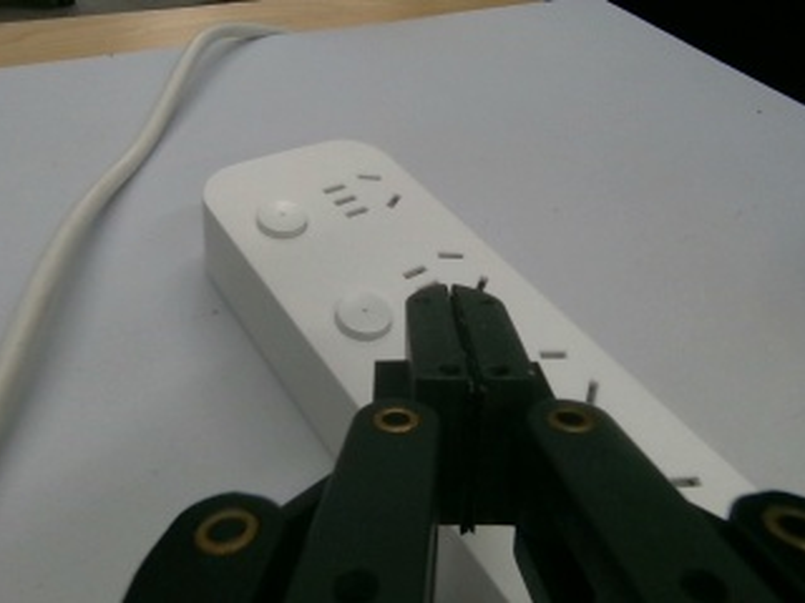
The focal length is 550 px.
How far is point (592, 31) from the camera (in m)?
0.392
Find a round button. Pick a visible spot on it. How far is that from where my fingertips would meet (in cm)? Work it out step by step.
Where the fingertips would meet: pixel (439, 338), depth ≈ 11.4 cm
Round button: pixel (363, 312), depth ≈ 13.8 cm
Ahead = object depth - fingertip depth = 13.8 - 11.4 = 2.4 cm
Right of the fingertips ≈ -1.7 cm
Down from the fingertips ≈ -0.5 cm
Straight-line distance = sqrt(ahead^2 + right^2 + down^2) = sqrt(2.4^2 + (-1.7)^2 + (-0.5)^2) = 3.0 cm
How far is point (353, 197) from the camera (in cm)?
17.1
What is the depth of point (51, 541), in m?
0.121
